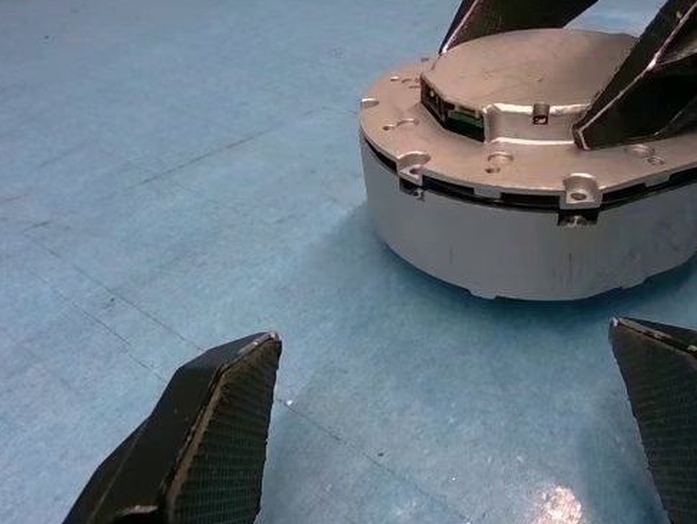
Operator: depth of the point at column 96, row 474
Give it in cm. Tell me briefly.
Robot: Estimated at 6.6 cm.
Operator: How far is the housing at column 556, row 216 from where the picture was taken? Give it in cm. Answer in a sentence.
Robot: The housing at column 556, row 216 sits about 10.5 cm away.
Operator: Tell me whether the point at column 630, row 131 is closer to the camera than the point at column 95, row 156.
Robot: yes
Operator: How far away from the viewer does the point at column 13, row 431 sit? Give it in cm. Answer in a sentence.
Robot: It's 12.1 cm away.
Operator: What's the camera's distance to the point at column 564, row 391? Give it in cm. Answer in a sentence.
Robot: I'd estimate 11.4 cm.
